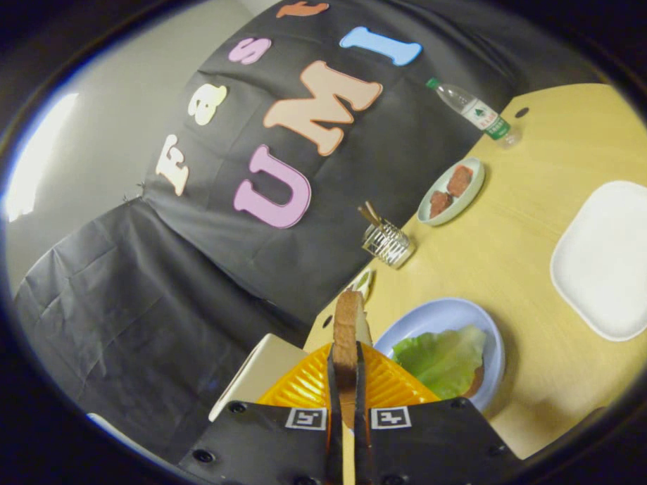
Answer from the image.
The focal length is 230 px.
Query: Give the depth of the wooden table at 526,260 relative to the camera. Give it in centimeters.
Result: 16.6 cm
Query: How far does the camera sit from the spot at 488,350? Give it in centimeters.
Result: 13.4 cm
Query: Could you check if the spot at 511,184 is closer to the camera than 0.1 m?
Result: No
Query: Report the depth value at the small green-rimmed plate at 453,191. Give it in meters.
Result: 0.429 m
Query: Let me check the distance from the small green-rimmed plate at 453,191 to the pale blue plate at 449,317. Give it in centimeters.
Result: 33.7 cm
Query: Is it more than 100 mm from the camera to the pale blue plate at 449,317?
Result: Yes
